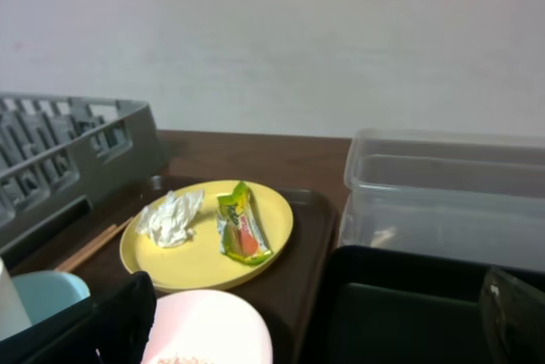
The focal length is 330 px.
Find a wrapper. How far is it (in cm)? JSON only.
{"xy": [240, 226], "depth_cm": 37.3}
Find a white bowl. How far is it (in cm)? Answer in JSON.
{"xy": [207, 328], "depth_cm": 25.0}
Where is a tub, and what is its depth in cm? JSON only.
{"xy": [497, 202], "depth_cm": 35.5}
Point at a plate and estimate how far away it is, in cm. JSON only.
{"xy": [193, 263], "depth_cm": 34.1}
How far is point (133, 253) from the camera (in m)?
0.346
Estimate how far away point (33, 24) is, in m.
0.615
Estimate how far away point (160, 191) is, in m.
0.465
